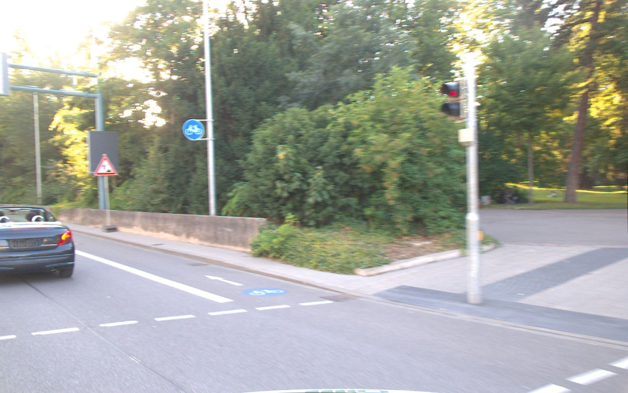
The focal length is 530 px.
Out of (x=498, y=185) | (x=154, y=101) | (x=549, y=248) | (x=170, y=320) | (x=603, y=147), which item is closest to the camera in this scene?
(x=170, y=320)

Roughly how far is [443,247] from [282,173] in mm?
4107

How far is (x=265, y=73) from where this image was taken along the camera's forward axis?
59.4ft

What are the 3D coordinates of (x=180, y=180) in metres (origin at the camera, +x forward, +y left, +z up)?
(20.84, 5.48, 0.46)

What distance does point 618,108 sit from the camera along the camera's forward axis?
4671 cm

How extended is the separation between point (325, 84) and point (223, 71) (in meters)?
3.45

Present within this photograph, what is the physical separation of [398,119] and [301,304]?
6.49 m

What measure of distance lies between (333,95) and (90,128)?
1838 centimetres

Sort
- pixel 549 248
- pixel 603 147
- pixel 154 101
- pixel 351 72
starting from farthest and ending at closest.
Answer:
pixel 603 147
pixel 154 101
pixel 351 72
pixel 549 248

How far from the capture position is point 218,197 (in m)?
17.8

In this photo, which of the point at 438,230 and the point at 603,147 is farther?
the point at 603,147

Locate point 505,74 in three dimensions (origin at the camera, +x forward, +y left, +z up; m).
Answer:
(27.82, -9.81, 5.94)

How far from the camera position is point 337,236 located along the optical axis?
1184cm

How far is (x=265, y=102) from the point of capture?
18.2 metres

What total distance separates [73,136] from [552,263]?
29.5 m

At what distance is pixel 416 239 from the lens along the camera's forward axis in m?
12.9

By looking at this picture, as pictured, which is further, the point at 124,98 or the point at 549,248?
the point at 124,98

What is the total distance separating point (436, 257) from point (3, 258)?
8.19 metres

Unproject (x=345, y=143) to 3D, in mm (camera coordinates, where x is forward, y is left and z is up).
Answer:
(13165, -648, 1178)

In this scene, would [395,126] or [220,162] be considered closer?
[395,126]

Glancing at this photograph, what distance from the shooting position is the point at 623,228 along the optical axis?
16.6 metres

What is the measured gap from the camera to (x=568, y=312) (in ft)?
23.0

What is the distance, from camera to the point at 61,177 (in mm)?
41086
